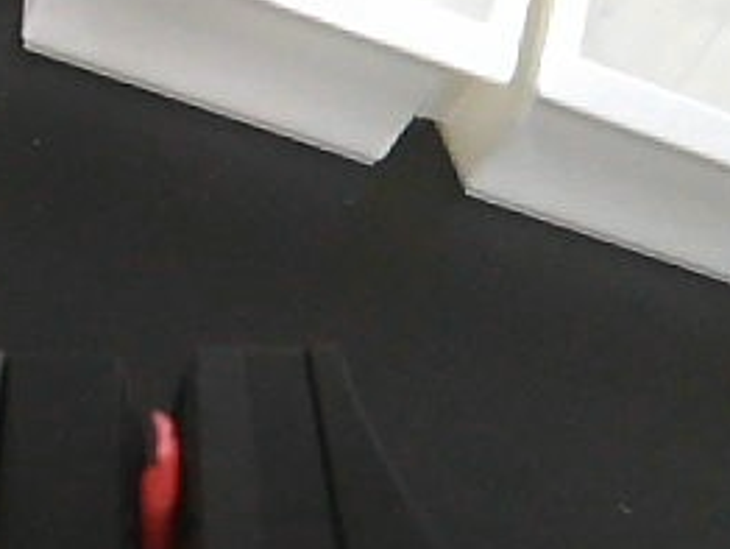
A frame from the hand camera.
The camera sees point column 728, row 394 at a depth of 18.3 in.
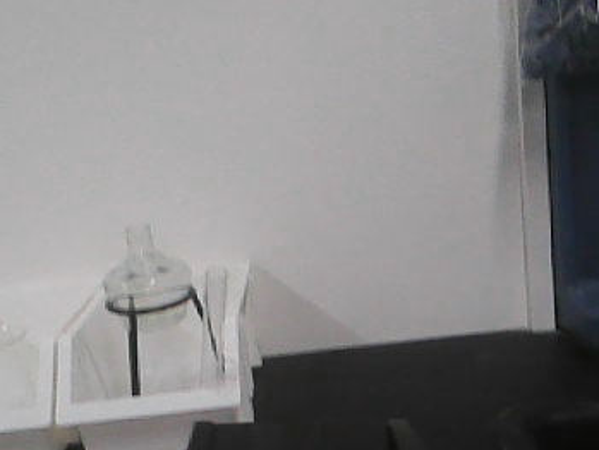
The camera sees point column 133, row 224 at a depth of 35.0 in.
